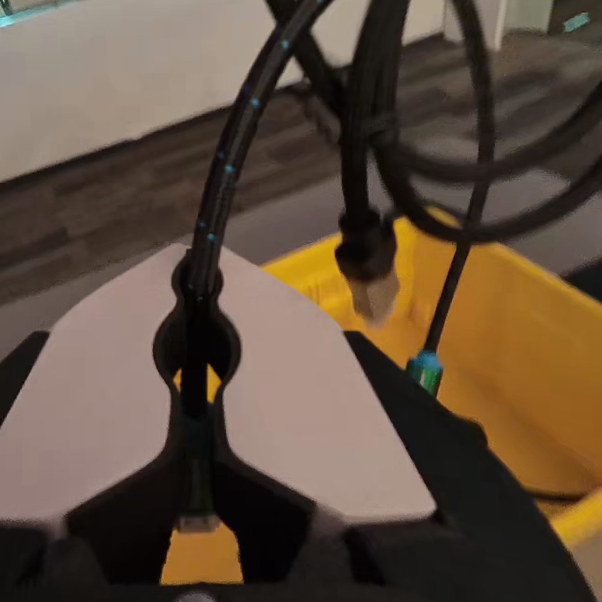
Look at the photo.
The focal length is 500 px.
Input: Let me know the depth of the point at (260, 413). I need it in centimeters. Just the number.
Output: 8.0
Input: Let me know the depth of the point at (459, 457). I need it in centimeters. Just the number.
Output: 7.9
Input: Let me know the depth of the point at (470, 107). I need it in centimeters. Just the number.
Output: 250.8
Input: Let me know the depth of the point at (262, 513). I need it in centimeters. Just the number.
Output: 7.2
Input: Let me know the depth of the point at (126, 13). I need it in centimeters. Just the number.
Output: 225.3
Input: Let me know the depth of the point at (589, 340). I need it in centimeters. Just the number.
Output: 31.0
